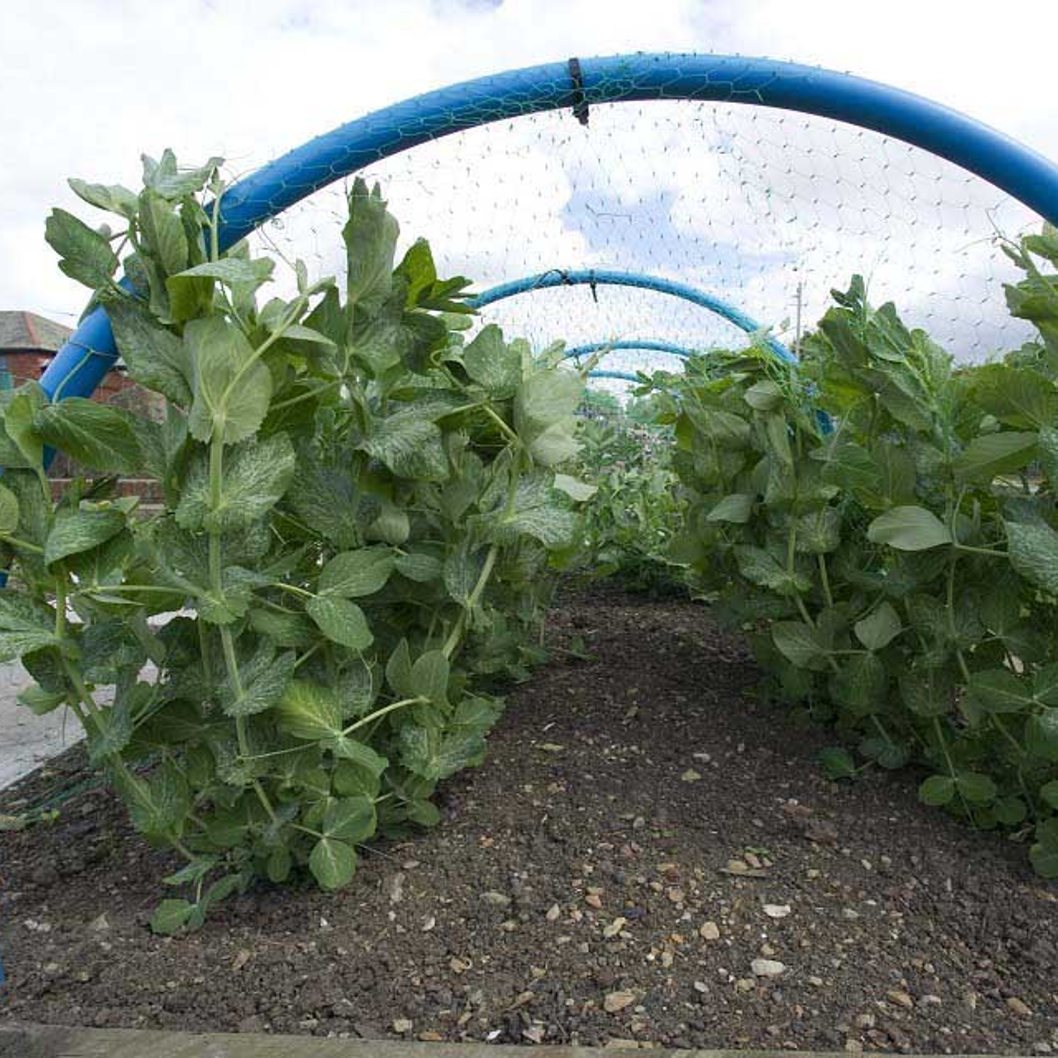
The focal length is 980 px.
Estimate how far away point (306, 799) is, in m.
0.79
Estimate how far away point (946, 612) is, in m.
0.87
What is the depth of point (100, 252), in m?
0.67
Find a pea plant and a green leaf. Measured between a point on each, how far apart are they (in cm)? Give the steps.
Pea plant: pixel (270, 536), depth ≈ 75.5 cm
Green leaf: pixel (369, 247), depth ≈ 70.1 cm
Offset across the image ≈ 22.5 cm
Depth offset = 75.5 - 70.1 = 5.4 cm
Straight-line distance = √(offset across the image² + depth offset²) = √(22.5² + 5.4²) = 23.1 cm
